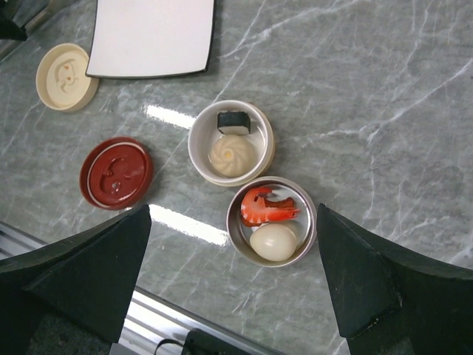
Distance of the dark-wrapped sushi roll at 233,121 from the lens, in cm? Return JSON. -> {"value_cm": 38.0}
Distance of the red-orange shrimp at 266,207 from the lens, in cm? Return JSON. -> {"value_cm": 37.4}
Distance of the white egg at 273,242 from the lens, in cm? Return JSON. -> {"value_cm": 36.8}
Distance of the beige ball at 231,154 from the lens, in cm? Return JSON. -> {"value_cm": 38.5}
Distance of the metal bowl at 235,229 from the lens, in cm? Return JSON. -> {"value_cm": 39.8}
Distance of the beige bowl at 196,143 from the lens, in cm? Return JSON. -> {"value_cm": 40.4}
